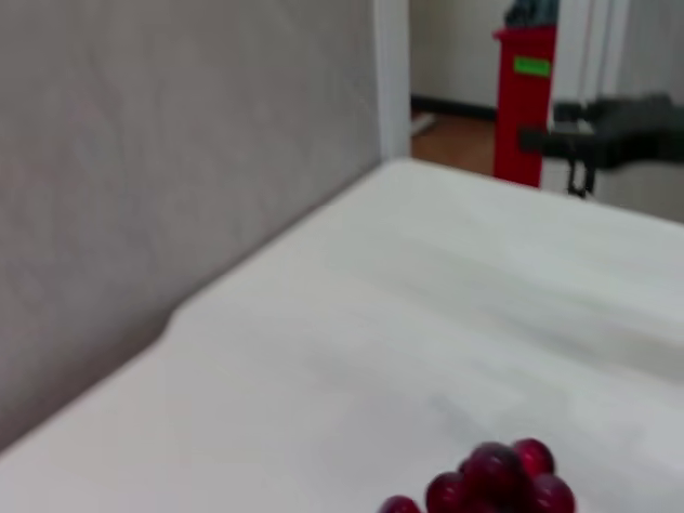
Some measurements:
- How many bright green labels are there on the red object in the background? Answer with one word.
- One
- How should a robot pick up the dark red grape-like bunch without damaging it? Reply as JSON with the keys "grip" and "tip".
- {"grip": "gentle", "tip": "Close slowly around the middle of the bunch and avoid squeezing the round pieces."}
- Camera-to-red cabinet located at [524, 89] range?
- 1.467 meters
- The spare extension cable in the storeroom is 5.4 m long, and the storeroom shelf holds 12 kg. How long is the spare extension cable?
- 5.4 m
- Estimate depth: the spot at pixel [349, 495].
- 0.514 meters
- How far off is the spot at pixel [222, 351] from whoever took this picture?
- 0.658 meters
- What's the range from the camera to the spot at pixel [606, 443]?
- 0.531 meters
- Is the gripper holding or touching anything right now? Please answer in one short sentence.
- No gripper can be clearly seen holding or touching anything.
